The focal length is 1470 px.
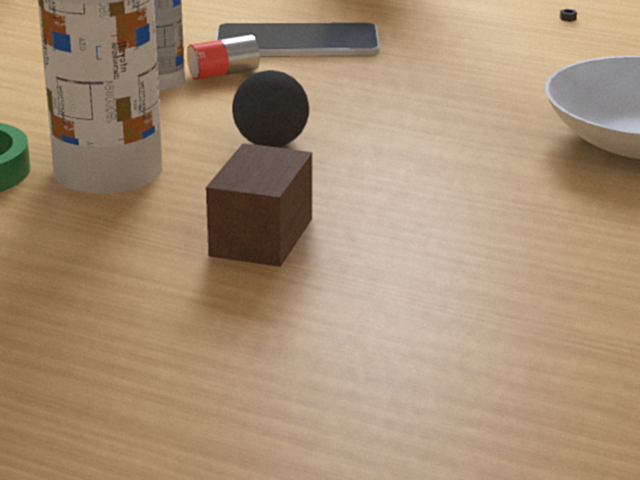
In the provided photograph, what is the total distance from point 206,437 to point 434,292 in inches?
8.88

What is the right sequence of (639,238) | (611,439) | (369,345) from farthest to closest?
1. (639,238)
2. (369,345)
3. (611,439)

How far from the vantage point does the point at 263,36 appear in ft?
4.747

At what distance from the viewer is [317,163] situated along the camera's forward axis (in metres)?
1.204

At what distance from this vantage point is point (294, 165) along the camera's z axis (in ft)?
3.505

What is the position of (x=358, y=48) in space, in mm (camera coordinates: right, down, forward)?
(37, -185, 1418)

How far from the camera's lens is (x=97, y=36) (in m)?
1.093

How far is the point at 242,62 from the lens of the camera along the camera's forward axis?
4.480ft

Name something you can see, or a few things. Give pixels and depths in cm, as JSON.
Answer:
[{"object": "battery", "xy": [223, 57], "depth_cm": 135.6}, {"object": "block", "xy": [259, 204], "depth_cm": 103.0}]

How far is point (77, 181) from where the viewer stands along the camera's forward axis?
1.153 meters

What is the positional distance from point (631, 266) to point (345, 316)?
217 millimetres

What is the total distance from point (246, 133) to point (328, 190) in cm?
9.6

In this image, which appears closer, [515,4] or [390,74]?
[390,74]

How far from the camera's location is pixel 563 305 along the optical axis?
1.001 meters

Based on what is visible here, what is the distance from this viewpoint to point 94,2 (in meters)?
1.081

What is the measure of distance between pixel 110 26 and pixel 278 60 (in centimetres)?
34.0

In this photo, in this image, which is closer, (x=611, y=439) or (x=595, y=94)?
(x=611, y=439)

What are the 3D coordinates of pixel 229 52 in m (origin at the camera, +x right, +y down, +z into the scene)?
(-0.084, -0.174, 1.358)
